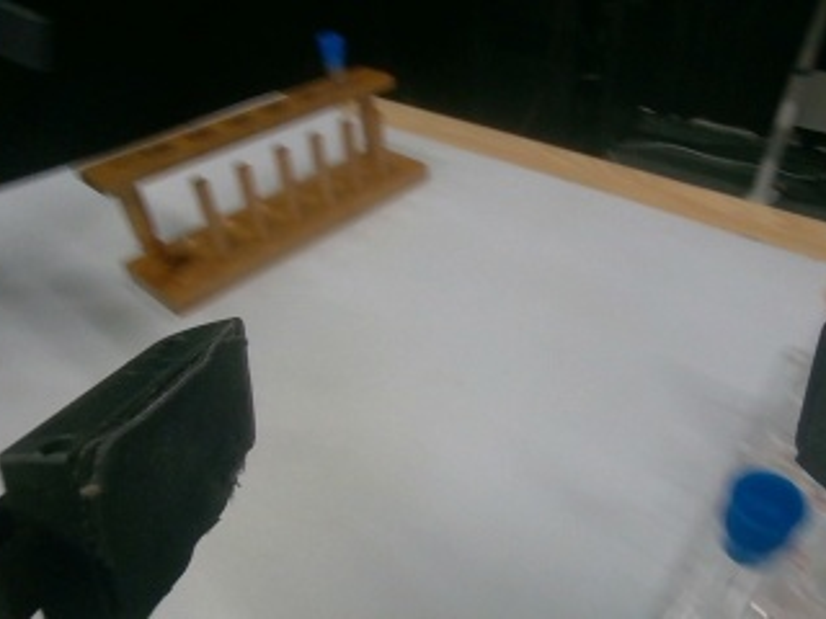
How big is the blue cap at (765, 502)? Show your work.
Real span ~ 1.9 cm
Edges: (765, 470), (765, 560)
Span in the image = 560 - 470 = 90 px
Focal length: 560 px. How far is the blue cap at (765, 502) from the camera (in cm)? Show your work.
Distance = focal length * real span / span in the image = 560 * 1.9 / 90 = 11.8 cm
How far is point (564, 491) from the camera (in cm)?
25.7
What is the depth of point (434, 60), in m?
1.64
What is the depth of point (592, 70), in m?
1.68
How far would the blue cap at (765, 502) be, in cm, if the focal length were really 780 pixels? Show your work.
Distance = focal length * real span / span in the image = 780 * 1.9 / 90 = 16.5 cm
